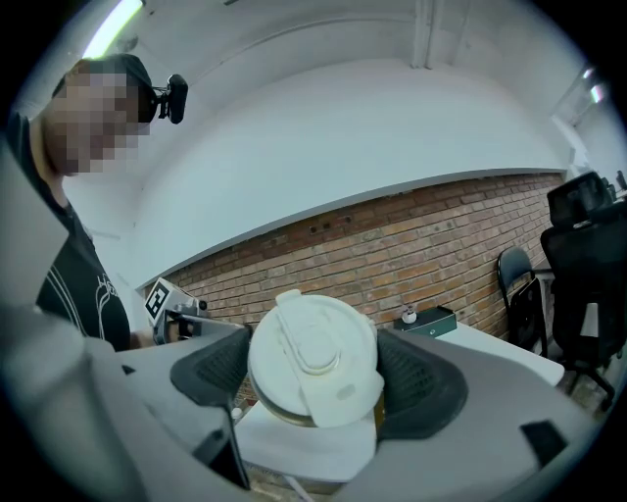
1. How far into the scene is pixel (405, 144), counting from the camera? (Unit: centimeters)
roughly 57.4 centimeters
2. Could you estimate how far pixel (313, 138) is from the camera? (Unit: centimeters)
roughly 69.1 centimeters
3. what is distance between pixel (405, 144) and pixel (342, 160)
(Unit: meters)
roughly 0.345 meters
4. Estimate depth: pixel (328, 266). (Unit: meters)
roughly 0.732 meters
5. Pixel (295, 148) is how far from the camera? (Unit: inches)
roughly 27.8 inches
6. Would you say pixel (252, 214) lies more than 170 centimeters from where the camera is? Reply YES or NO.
NO
